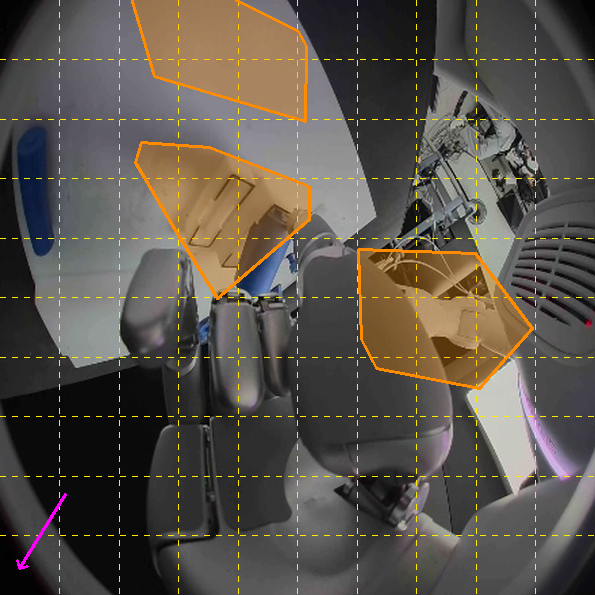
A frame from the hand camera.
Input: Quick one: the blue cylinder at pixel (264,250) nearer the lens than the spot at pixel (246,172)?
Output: nope
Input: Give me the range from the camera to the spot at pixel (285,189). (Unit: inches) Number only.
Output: 5.4
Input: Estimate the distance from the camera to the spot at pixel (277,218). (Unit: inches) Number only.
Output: 4.8
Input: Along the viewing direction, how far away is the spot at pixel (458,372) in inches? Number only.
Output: 75.7
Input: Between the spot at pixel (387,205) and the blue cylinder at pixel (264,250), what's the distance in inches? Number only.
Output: 10.6
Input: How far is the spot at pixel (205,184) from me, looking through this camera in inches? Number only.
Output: 3.8
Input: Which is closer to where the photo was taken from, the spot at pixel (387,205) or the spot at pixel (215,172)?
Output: spot at pixel (215,172)
